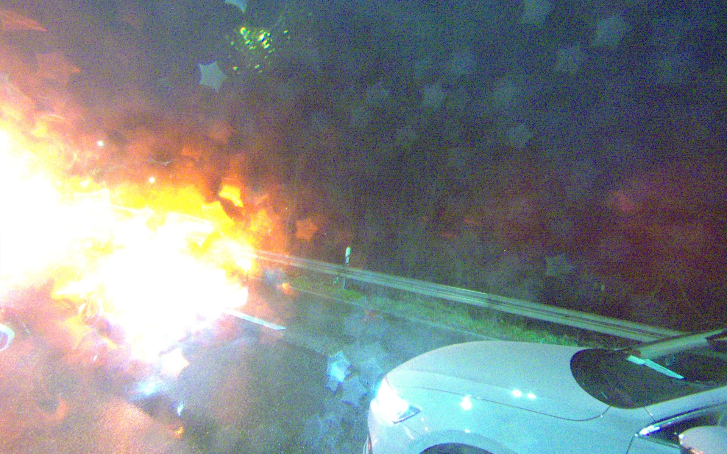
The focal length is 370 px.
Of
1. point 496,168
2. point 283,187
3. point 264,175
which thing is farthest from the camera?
point 283,187

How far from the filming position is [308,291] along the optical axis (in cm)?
990

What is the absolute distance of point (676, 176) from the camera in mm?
11646

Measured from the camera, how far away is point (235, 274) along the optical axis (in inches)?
195

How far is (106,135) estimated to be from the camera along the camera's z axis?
37.0m

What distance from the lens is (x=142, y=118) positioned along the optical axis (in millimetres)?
33972

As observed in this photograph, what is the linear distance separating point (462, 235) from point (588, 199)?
48.0 ft

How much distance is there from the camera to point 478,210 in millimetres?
12493

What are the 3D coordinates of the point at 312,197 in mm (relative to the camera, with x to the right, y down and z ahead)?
(-2584, -1862, 18347)

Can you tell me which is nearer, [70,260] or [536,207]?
[70,260]

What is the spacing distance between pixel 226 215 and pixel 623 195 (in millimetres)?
16871

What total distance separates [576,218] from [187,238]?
24.5 m

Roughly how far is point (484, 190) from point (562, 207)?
45.4 ft

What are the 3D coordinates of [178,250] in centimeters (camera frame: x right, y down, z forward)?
(-219, 15, 439)

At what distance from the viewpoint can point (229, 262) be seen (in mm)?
4941

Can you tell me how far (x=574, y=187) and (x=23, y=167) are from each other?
4732cm

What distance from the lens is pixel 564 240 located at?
24.3m

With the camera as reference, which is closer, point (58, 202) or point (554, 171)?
point (554, 171)

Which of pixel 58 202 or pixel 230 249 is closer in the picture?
pixel 230 249

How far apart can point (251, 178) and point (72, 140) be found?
25.7 m

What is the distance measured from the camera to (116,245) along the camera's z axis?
4.47 metres

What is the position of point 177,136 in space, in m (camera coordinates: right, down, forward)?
(-19.92, -10.30, 39.57)

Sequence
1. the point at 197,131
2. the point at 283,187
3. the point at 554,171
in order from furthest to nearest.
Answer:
the point at 197,131 → the point at 283,187 → the point at 554,171
